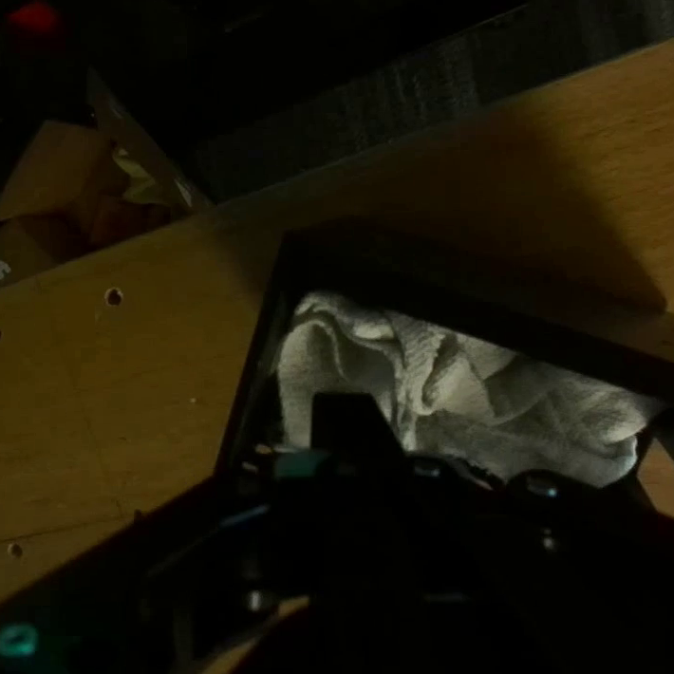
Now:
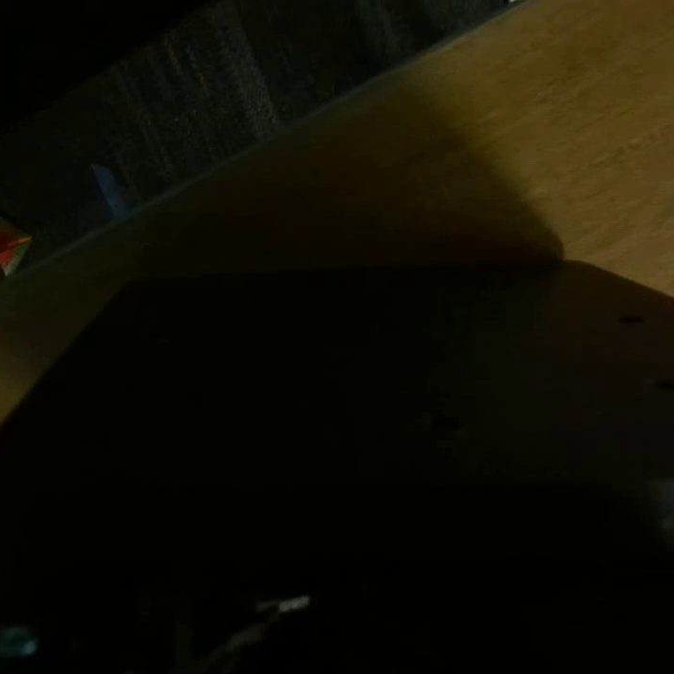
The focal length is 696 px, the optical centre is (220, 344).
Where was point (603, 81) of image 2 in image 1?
out of view
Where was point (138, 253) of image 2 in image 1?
[373, 177]
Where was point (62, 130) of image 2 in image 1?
[284, 137]
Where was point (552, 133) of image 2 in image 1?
out of view
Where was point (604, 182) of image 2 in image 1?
out of view
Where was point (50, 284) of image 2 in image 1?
[306, 190]
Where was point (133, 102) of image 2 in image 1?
[353, 121]
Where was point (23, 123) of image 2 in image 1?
[252, 126]
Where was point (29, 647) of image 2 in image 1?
on the gripper
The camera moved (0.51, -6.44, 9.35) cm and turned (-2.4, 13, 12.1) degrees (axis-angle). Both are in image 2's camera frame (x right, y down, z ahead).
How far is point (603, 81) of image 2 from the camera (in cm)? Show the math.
Same point in image 1: out of view, so can't triangulate
Depth ≈ 19.4 cm
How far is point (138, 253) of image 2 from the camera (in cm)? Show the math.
Same point in image 1: (373, 177)
Lens distortion: small
With the camera's turn undone = (373, 177) rotated by (2.4, -13, -12.1) degrees = (174, 137)
Shift in y = 137 − 253 = -116 px
Pixels from centre = 137 − 344 = -207 px
Depth = (focal length × move down − pixels from centre × move ahead) / shift = (696 × (-6.44) − (-207) × 9.35) / (-116) = (-4482.24 − (-1935.45)) / (-116) = -2546.79 / (-116) = 22.0 cm
